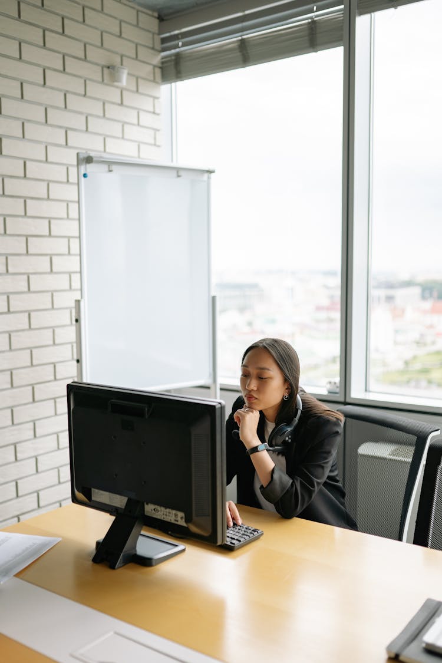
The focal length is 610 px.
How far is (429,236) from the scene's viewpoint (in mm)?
2818

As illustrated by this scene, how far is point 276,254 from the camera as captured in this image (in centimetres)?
337

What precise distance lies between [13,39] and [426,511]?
2645 mm

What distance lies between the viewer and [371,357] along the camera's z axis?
3.05 m

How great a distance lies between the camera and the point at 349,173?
291cm

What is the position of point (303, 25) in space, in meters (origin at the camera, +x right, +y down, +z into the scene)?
(0.42, -1.54, 3.09)

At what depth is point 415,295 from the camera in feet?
9.37

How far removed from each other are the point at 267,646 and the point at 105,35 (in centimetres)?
312

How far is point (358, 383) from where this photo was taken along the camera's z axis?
3.03 metres

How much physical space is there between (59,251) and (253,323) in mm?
1150

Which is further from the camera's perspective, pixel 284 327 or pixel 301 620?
pixel 284 327

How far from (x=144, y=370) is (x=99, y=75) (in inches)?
62.6

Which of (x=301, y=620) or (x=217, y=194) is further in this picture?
(x=217, y=194)

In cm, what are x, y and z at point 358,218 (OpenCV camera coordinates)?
(66, -54, 294)

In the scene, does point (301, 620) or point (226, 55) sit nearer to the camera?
point (301, 620)

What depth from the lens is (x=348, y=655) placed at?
1.11 meters

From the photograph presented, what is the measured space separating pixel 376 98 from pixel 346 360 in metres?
1.27

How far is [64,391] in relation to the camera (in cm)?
312

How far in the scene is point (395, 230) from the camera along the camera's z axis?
115 inches

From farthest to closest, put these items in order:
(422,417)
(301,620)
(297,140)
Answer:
(297,140), (422,417), (301,620)

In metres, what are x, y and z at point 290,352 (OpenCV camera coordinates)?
(0.23, 0.07, 2.01)

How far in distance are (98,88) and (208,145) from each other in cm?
71

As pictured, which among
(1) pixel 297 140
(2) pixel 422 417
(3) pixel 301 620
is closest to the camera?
(3) pixel 301 620
